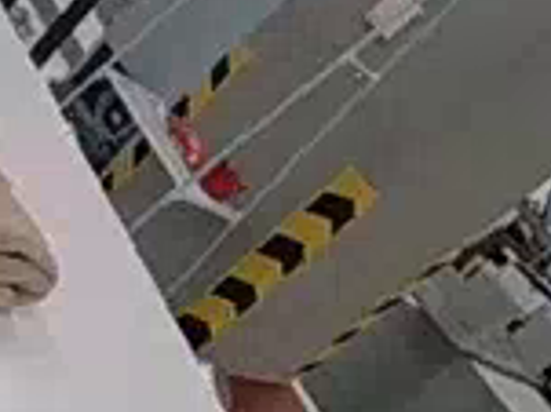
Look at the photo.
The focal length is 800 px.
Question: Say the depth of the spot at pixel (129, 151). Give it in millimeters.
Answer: Estimated at 2724 millimeters.

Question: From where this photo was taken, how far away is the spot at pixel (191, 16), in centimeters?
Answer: Roughly 273.6 centimeters.

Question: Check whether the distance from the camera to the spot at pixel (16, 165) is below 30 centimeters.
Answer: Nope.

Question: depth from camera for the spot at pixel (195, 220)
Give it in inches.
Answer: Looks like 96.1 inches.

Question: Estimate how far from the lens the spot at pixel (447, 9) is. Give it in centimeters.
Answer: I'd say 211.6 centimeters.

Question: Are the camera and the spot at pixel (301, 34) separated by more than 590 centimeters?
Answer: Nope.

